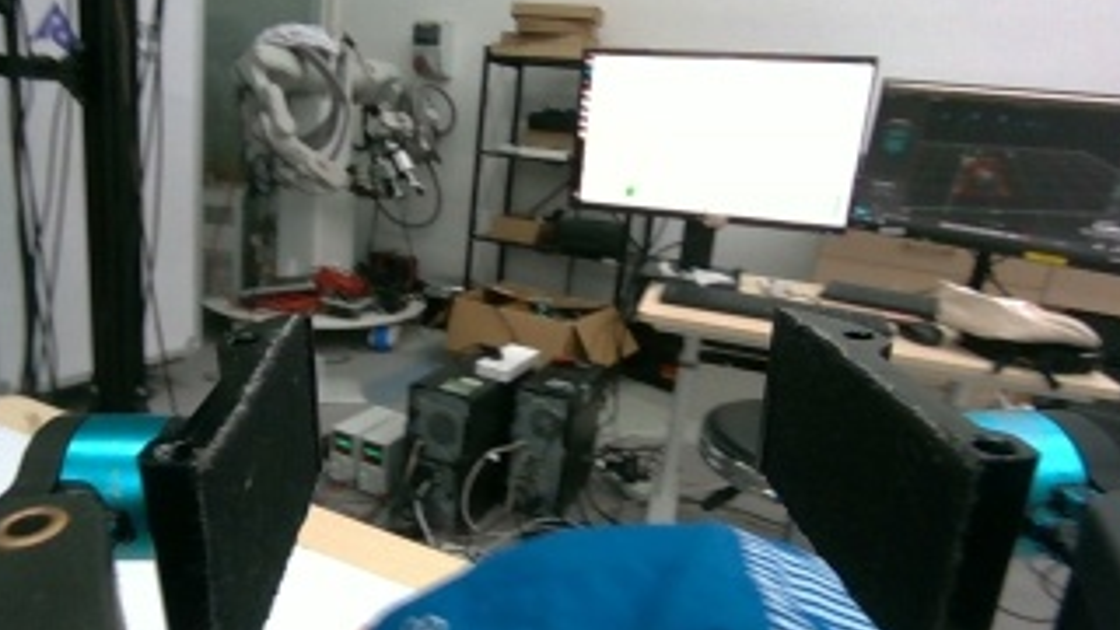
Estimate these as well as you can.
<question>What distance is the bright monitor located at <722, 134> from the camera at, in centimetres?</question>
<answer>around 168.9 centimetres</answer>
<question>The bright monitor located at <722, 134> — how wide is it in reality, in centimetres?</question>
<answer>around 35.5 centimetres</answer>
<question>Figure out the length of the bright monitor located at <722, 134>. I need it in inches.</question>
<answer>around 24.0 inches</answer>
